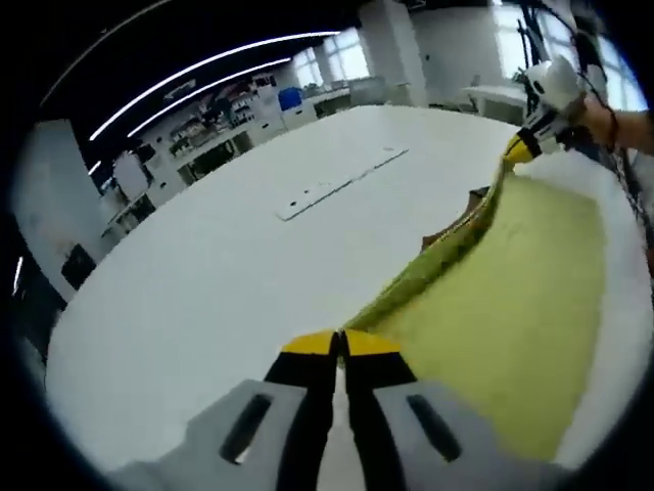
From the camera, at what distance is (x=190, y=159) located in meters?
1.651

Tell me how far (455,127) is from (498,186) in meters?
0.360

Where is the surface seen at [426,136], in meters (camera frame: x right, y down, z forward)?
(0.219, -0.252, 0.448)

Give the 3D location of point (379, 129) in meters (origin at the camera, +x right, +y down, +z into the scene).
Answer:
(0.124, -0.320, 0.555)

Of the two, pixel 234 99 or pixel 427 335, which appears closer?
pixel 427 335

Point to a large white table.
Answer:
(204, 297)

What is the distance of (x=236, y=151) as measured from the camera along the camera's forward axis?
2.599 metres

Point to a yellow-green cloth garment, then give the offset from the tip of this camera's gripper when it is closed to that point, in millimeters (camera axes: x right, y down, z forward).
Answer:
[511, 297], offset (142, -5, 1)

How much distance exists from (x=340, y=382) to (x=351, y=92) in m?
2.779

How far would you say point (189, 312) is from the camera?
0.210m

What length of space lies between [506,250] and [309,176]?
1.152 feet

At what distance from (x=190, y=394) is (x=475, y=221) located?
1.114ft

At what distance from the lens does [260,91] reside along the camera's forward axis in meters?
1.847

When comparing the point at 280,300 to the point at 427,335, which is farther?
the point at 280,300

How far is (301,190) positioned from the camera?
362mm

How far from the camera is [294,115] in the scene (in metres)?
2.018

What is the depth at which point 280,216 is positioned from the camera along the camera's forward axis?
12.35 inches

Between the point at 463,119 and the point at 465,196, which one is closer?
the point at 465,196

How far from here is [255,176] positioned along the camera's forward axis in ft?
1.614
